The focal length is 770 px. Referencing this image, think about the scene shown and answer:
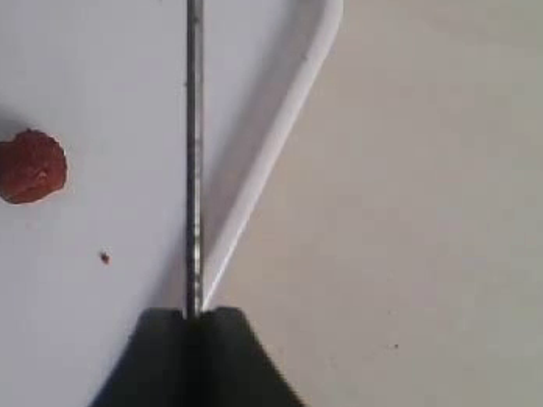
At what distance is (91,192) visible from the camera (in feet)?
0.850

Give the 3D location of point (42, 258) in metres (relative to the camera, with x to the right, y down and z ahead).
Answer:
(-0.077, 0.019, 0.256)

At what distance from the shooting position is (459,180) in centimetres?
25.8

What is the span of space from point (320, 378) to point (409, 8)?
0.127m

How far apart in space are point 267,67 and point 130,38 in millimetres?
50

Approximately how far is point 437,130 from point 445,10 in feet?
0.137

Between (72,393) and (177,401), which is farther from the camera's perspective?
(72,393)

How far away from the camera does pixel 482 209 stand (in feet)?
0.842

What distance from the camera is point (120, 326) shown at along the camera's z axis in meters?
0.253

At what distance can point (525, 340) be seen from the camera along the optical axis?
25.1cm

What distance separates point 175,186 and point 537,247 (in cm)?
11.6

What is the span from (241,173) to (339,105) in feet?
0.134

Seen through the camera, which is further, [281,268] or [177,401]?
[281,268]

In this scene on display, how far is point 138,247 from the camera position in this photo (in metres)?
0.256

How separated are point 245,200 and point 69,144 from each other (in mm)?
66

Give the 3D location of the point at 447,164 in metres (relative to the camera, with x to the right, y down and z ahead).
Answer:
(0.057, -0.013, 0.259)

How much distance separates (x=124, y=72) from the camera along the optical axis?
0.265m

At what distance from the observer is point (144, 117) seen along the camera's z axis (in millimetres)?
262

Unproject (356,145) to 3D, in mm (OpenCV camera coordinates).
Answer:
(28, -19, 261)

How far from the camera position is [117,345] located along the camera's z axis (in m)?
0.253
